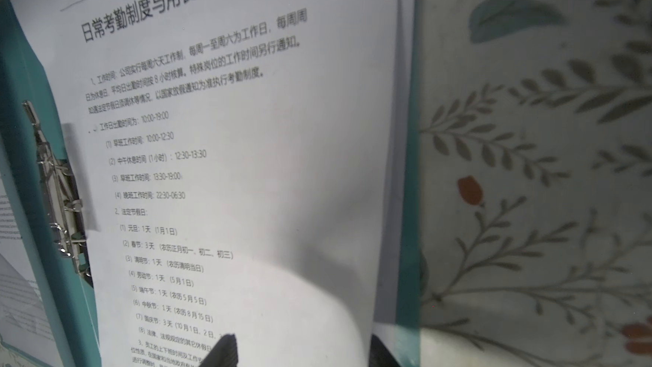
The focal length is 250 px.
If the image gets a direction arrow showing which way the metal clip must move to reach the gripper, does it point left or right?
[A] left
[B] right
B
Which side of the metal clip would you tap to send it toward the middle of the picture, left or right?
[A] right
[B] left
B
